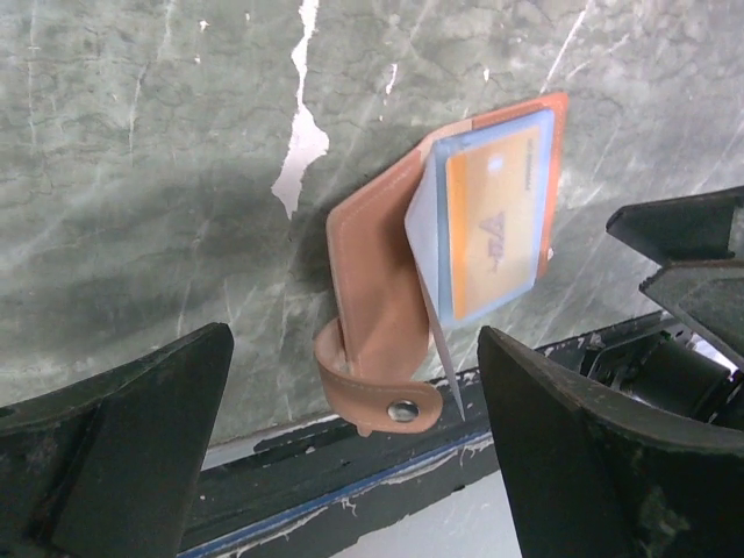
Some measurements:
Query: Estimate how much forward motion is left before the fingertips come level with the tan card holder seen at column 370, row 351.
Result: 0.009 metres
